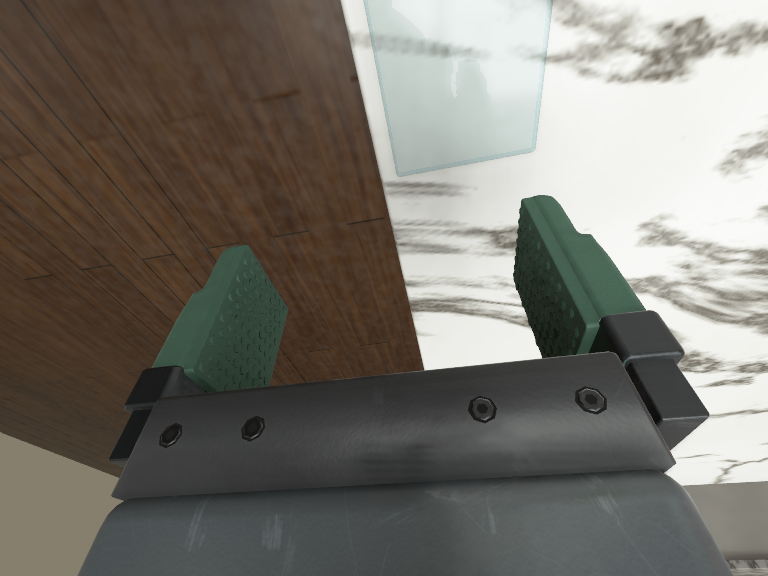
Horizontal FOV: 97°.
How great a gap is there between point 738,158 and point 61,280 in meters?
1.990

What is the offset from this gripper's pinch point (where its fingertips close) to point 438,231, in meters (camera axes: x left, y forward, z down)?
(-0.027, 0.048, -0.020)

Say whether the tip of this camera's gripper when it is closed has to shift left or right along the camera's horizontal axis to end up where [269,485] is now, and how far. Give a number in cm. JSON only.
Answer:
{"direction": "left", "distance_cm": 2.1}

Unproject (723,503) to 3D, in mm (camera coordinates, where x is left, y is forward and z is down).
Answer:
(-1649, 1668, 1047)

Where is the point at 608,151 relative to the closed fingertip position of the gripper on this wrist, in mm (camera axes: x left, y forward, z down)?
(-96, 18, -49)

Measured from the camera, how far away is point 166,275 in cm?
142.5

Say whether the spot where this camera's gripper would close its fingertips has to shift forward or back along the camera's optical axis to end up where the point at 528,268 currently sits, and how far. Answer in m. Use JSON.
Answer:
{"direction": "back", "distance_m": 0.019}

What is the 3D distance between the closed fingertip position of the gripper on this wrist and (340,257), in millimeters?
1242

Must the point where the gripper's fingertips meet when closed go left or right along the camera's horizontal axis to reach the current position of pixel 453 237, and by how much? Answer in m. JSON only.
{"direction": "right", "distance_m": 0.036}

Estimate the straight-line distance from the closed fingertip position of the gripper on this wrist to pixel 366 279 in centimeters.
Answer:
131.7

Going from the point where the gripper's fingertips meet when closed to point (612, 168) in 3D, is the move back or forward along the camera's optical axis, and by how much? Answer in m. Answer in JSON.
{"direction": "forward", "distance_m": 0.023}

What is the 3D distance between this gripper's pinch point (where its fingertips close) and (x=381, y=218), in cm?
111.9

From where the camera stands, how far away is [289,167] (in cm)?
108.4

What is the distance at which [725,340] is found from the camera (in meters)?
0.251

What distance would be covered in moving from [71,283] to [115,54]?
1.047 m

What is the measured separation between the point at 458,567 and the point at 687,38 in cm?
17.4

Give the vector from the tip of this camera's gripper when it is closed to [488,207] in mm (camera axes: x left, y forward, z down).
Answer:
(-50, 38, -30)

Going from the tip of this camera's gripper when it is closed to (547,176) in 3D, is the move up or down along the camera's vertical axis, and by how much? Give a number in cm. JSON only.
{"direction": "up", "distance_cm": 4.1}

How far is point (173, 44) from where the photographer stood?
0.850 m

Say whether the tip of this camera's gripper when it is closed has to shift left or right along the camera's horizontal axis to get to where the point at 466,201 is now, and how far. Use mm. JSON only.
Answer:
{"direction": "right", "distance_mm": 39}
